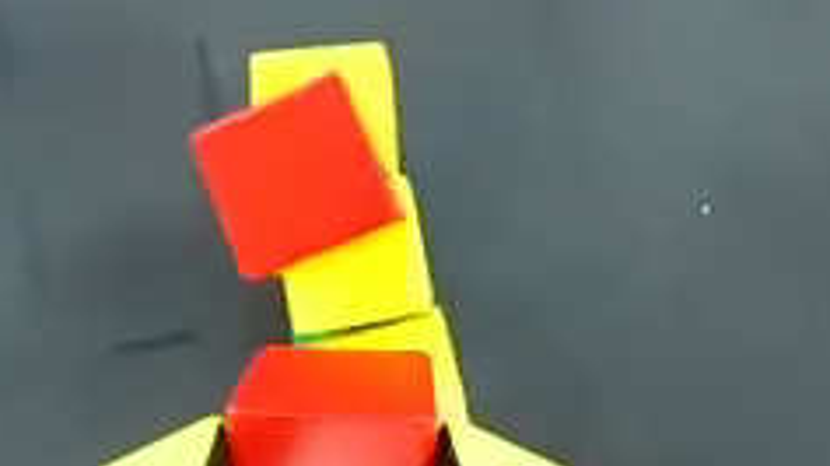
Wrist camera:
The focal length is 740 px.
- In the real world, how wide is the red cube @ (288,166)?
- 1.2 inches
